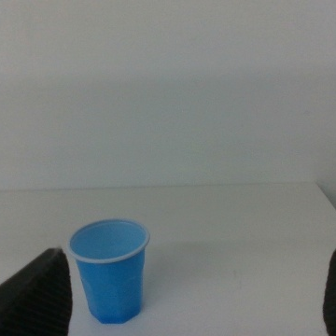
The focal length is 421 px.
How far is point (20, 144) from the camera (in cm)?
63.3
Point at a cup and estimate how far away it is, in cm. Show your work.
Position in the image: (111, 271)
Edges: (79, 271), (143, 271)
Apparent size = 143 - 79 = 64 px
Actual size ≈ 5.5 cm
Distance = focal length · actual size / apparent size = 421 · 5.5 / 64 = 36.2 cm
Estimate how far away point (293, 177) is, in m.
0.654
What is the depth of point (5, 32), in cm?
57.1
